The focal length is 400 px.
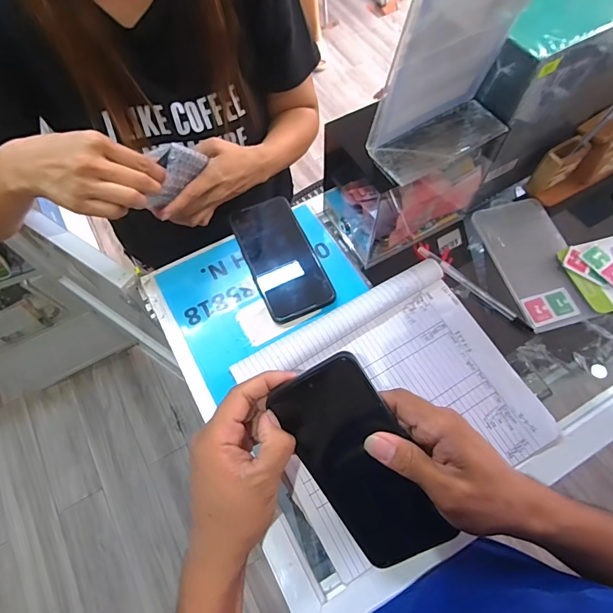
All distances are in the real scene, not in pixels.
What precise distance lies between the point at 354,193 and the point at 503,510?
32.6 cm

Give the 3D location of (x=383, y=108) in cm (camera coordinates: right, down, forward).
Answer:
(6.3, -16.2, 33.1)

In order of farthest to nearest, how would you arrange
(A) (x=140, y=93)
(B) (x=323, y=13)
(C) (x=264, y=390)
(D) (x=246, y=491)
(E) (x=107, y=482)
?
(B) (x=323, y=13)
(E) (x=107, y=482)
(A) (x=140, y=93)
(C) (x=264, y=390)
(D) (x=246, y=491)

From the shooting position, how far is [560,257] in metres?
0.472

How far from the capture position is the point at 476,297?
46.6 centimetres

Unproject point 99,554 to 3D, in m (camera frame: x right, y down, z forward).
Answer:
(-0.641, 0.768, 1.247)

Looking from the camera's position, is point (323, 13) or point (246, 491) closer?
point (246, 491)

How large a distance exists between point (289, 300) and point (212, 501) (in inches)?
9.05

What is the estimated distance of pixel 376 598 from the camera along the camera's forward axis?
0.337 meters

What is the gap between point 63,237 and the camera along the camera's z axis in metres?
0.506

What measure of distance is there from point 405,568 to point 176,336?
315 mm

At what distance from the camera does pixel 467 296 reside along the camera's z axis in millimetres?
461

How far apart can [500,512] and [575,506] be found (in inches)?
2.65

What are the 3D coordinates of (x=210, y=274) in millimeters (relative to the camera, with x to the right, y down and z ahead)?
(-115, -38, 485)

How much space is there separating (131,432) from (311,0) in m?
2.174

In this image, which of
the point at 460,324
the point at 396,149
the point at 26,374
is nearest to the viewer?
the point at 396,149

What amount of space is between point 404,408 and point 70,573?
141.5 centimetres

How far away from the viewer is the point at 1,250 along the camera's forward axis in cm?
101.8

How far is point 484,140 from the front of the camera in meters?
0.383

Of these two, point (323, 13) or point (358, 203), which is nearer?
point (358, 203)

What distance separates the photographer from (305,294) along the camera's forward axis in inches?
18.00

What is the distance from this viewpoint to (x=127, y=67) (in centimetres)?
47.1

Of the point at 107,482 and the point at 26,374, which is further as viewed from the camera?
the point at 26,374
